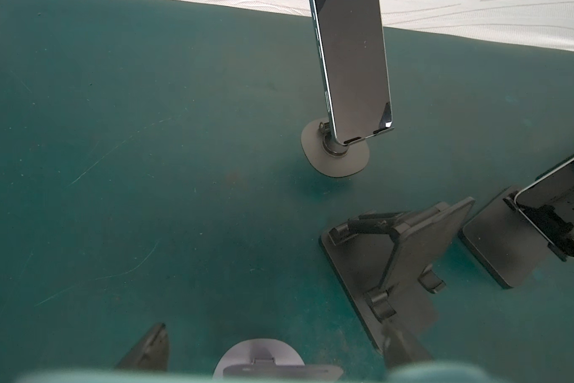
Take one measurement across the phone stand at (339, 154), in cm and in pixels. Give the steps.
Actual span: about 8.4 cm
Edge pixels: (302, 133), (363, 168)
Apparent span = sqrt((363 - 302)^2 + (168 - 133)^2) = 70 px
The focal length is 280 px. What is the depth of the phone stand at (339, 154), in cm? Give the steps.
Distance = focal length * actual span / apparent span = 280 * 8.4 / 70 = 33.6 cm
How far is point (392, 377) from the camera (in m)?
0.07
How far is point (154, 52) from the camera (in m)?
0.40
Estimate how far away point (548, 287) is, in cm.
29.7
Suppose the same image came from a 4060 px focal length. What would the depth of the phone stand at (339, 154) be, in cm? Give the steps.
Distance = focal length * actual span / apparent span = 4060 * 8.4 / 70 = 487.2 cm
